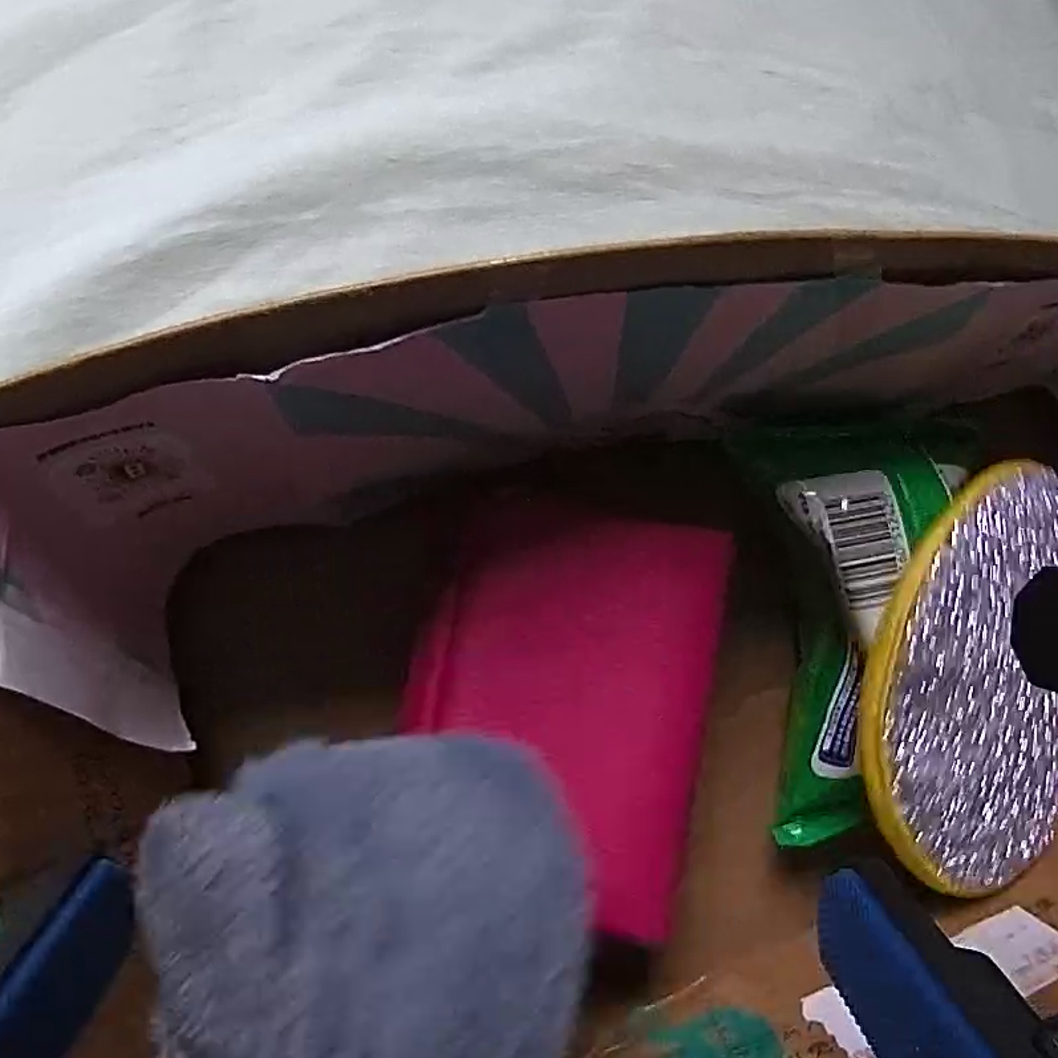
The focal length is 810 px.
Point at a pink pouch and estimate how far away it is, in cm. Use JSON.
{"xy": [570, 639], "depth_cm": 16.9}
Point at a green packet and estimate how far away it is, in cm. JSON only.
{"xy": [858, 495], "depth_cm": 16.8}
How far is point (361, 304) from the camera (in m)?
0.119
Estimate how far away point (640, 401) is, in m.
0.168
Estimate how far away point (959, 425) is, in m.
0.185
